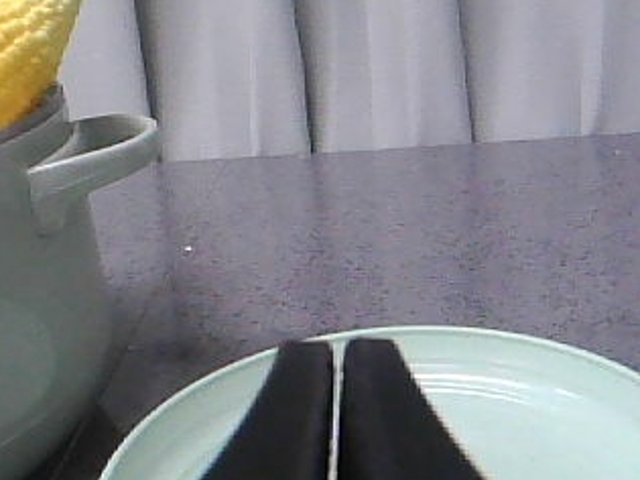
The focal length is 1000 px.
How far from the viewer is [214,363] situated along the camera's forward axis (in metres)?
0.47

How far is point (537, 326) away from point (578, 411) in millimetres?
113

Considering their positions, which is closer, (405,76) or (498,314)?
(498,314)

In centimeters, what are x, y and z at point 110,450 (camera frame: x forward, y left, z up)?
(40.4, 8.1, -8.2)

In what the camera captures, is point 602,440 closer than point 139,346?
Yes

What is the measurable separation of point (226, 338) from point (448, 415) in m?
0.14

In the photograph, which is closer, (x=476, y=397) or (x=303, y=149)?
(x=476, y=397)

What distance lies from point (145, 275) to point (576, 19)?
1.299ft

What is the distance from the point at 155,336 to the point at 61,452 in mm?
104

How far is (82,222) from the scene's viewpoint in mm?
382

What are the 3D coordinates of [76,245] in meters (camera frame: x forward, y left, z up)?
(0.375, 0.090, -0.002)

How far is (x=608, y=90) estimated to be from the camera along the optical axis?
0.77 meters

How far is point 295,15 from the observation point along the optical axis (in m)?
0.77

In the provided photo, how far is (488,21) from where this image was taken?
2.529 ft

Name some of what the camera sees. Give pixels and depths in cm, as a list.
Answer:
- pale green plate (584, 458): 35.1 cm

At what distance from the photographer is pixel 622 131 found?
785 millimetres

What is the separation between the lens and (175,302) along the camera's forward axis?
540mm

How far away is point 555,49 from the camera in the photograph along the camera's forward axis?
30.44 inches
